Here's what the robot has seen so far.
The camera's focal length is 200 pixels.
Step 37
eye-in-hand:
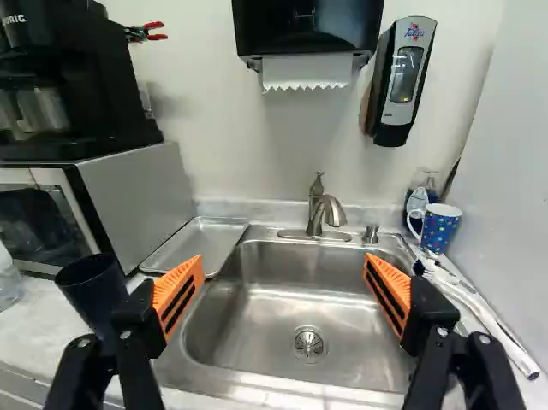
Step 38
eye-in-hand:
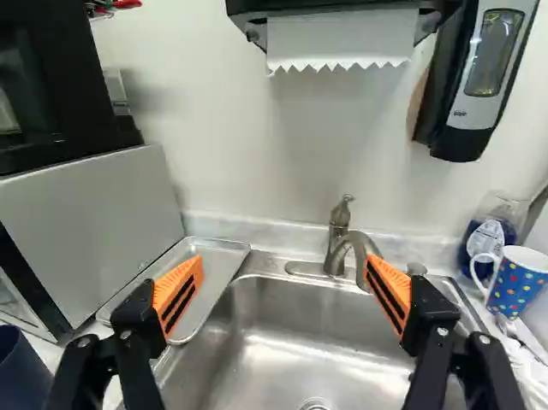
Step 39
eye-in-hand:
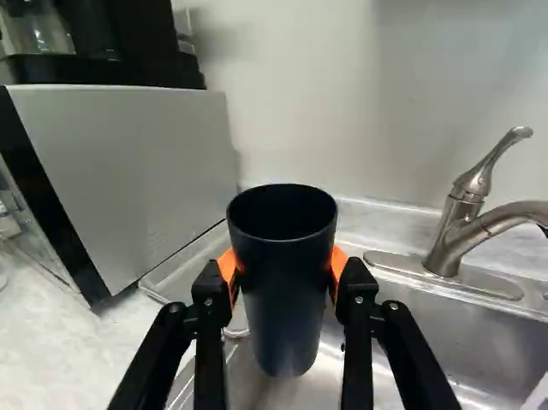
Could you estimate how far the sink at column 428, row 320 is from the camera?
0.347 m.
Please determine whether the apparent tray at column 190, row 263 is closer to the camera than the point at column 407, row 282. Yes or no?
No.
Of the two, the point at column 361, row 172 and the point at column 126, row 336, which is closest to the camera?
The point at column 126, row 336.
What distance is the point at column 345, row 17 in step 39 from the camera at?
0.352 m.
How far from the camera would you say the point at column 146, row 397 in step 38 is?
0.078 m.
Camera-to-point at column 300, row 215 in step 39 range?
0.181 m.
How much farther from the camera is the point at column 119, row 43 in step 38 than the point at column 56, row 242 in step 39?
0.247 m.
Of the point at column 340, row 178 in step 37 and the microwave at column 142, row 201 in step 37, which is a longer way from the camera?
The point at column 340, row 178 in step 37.
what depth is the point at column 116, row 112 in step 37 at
0.443 m.
